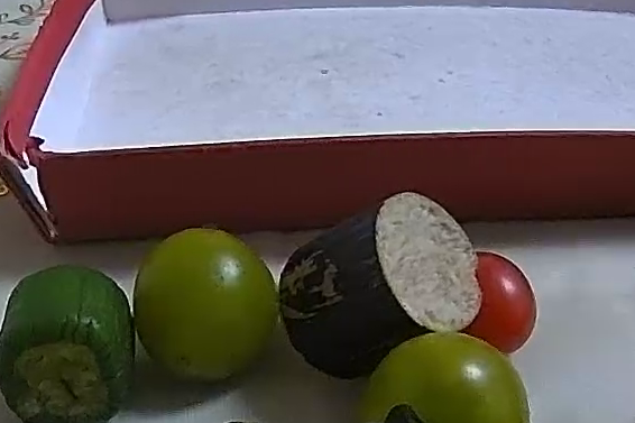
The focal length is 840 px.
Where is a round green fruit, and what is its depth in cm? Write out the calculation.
Pixel: (205, 303)
Endpoints: (201, 227), (210, 383)
Apparent span = sqrt((210 - 201)^2 + (383 - 227)^2) = 156 px
True span: about 3.5 cm
Distance from the camera = focal length * true span / apparent span = 840 * 3.5 / 156 = 18.8 cm
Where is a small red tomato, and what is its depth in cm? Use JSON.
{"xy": [503, 301], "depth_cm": 18.7}
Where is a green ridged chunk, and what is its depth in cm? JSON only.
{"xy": [65, 351], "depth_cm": 17.5}
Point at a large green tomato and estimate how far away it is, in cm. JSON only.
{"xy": [447, 415], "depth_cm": 15.1}
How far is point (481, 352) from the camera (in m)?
0.157
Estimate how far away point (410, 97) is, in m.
0.306
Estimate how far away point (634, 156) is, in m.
0.222
